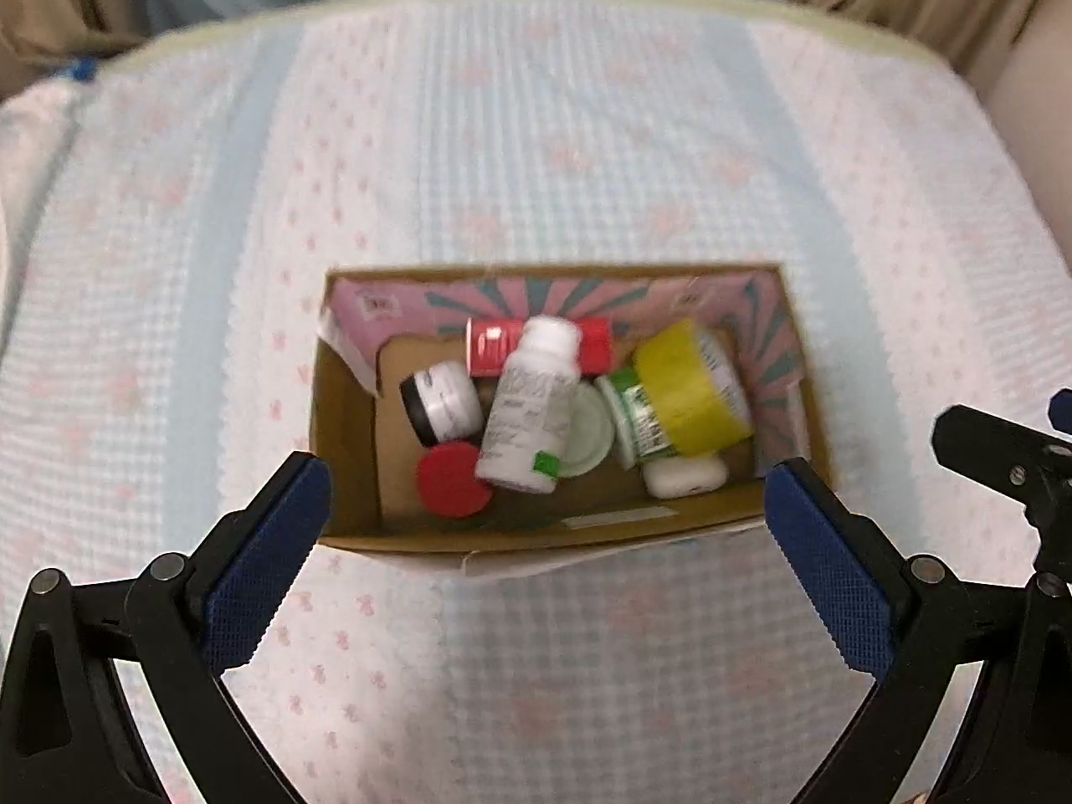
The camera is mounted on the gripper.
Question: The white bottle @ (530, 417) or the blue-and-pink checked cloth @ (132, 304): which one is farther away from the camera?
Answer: blue-and-pink checked cloth

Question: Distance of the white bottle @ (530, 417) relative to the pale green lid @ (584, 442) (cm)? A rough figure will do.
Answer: 6

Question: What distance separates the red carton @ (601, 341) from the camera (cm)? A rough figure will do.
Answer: 36

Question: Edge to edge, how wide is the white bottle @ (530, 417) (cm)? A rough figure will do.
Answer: 5

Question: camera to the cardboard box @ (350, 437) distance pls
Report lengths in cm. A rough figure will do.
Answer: 30

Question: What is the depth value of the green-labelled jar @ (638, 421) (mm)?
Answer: 316

